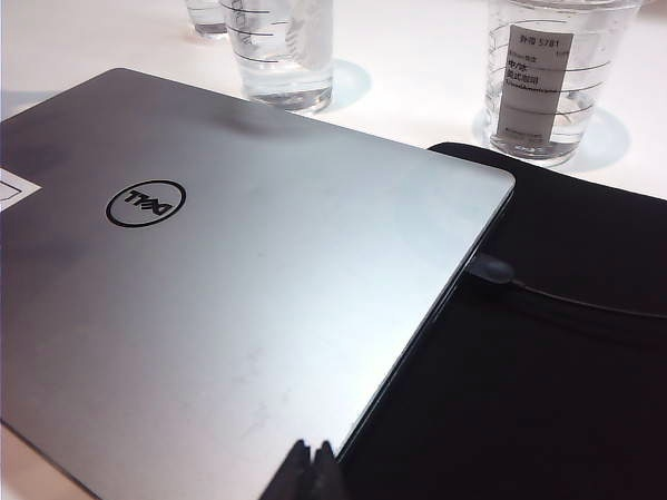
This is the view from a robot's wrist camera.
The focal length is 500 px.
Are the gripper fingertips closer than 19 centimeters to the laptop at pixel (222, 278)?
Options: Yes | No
Yes
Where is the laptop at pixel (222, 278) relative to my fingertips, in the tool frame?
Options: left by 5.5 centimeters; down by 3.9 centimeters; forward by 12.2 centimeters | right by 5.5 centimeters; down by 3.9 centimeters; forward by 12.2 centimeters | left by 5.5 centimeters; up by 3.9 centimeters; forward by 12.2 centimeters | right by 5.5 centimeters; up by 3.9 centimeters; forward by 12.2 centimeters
left by 5.5 centimeters; down by 3.9 centimeters; forward by 12.2 centimeters
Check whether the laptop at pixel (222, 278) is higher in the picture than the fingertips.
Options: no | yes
yes
